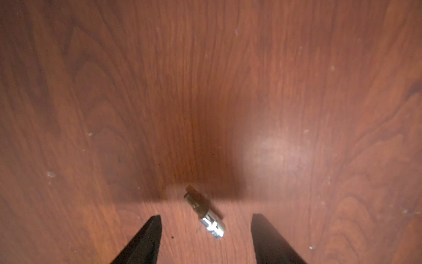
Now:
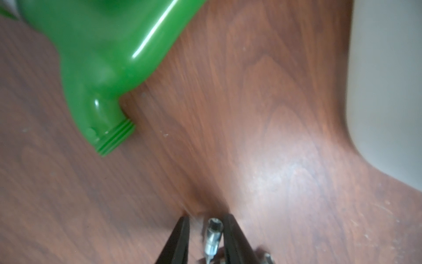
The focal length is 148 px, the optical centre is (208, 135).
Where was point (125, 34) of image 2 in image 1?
out of view
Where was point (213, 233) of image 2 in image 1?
moved
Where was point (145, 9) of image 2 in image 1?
out of view
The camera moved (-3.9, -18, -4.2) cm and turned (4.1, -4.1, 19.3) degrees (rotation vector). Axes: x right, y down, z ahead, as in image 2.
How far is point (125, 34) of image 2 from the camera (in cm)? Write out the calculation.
In image 1: out of view, so can't triangulate
Depth by eye ≈ 5.4 cm
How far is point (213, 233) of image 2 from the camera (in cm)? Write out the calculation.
In image 1: it moved, so can't triangulate
Depth by eye ≈ 9.0 cm
